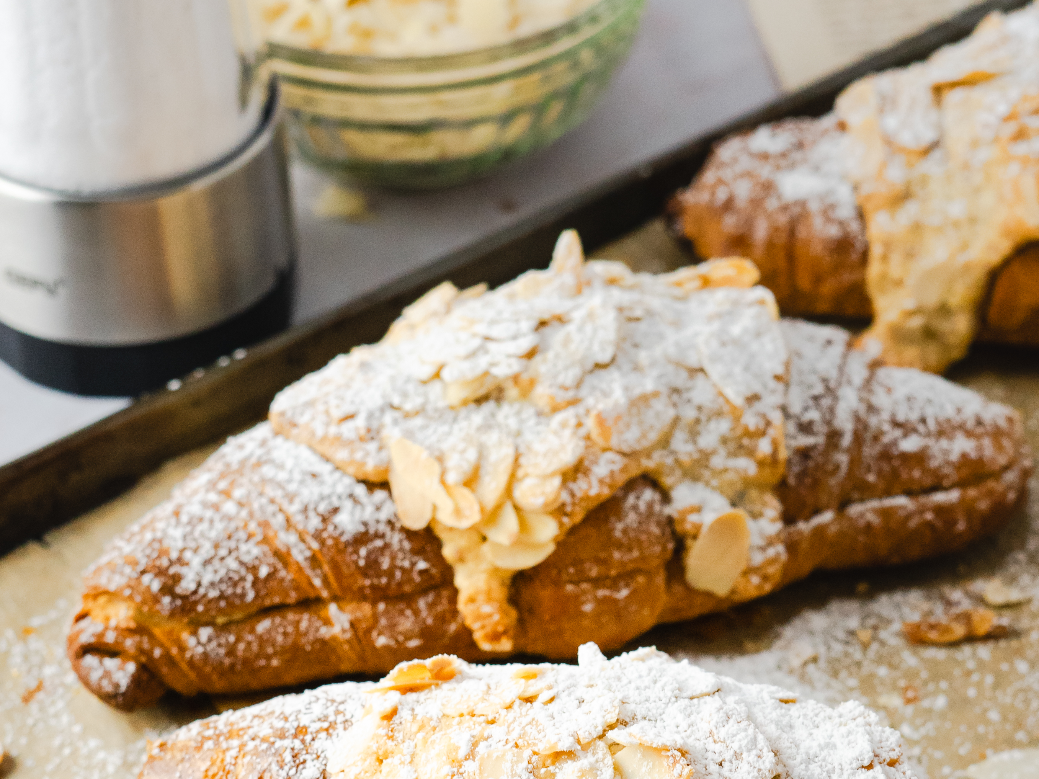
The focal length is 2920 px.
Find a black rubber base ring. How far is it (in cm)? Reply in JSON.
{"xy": [138, 355], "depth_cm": 57.8}
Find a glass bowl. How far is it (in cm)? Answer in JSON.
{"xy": [483, 78], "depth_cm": 60.1}
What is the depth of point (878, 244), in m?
0.578
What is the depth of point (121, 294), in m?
0.565
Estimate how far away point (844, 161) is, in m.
0.591
